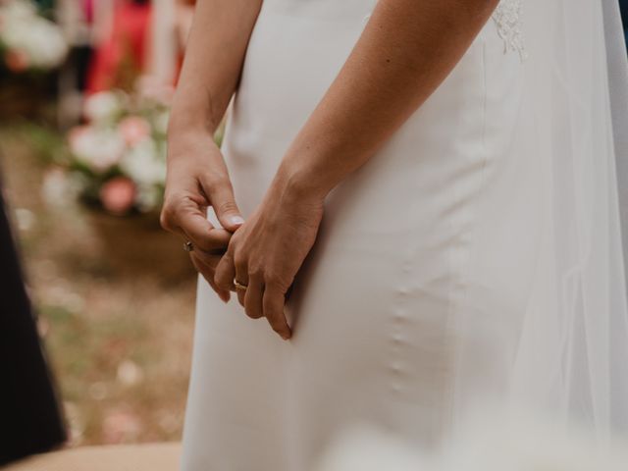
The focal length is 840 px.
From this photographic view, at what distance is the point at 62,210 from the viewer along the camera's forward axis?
416 cm

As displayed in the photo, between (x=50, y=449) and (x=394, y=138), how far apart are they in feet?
2.13

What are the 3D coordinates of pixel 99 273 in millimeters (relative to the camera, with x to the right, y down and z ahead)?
(-912, 161, 3561)

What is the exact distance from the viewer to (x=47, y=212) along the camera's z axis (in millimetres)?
4160

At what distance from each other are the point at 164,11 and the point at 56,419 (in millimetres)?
3706

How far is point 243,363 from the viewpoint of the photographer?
3.31 ft

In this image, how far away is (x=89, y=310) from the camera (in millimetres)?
3301

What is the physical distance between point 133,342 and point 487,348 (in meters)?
2.40

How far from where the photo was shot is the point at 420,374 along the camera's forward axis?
0.83 metres

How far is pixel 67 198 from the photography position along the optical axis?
159 inches

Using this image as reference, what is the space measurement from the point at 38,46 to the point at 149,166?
2.43m

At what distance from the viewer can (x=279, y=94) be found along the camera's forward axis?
0.93 m

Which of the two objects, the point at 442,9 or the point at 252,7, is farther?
the point at 252,7

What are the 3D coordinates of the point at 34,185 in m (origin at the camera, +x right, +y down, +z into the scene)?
(-1.50, -0.27, 4.49)

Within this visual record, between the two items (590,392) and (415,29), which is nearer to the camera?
(415,29)

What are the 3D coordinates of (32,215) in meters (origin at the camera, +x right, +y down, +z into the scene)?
(-1.39, -0.10, 4.12)

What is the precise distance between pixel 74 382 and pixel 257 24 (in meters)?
2.06

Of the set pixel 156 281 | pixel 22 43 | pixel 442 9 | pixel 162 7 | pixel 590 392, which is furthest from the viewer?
pixel 22 43

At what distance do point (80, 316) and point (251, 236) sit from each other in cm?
255

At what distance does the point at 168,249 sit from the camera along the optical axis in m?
3.48

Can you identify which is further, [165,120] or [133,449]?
[165,120]

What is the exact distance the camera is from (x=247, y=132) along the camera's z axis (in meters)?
0.98

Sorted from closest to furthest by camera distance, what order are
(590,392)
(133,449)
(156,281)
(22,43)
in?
(590,392) < (133,449) < (156,281) < (22,43)
